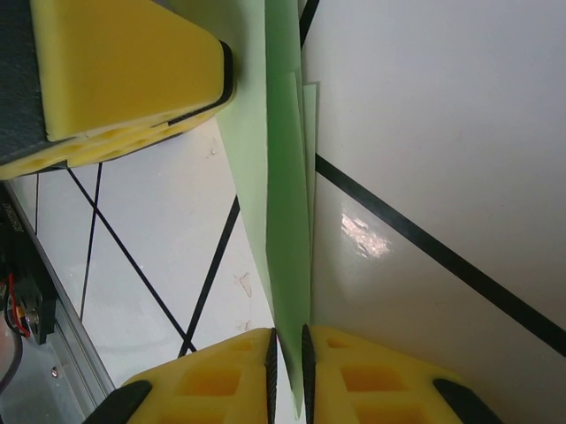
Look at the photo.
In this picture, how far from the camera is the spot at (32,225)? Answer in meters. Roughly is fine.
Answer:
0.30 m
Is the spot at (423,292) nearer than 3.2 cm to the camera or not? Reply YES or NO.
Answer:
NO
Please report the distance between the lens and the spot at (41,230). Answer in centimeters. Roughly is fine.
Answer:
28 cm
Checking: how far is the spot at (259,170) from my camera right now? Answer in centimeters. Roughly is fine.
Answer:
10 cm
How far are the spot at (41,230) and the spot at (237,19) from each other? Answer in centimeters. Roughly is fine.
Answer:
27 cm
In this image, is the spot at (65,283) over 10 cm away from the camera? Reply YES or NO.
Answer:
YES
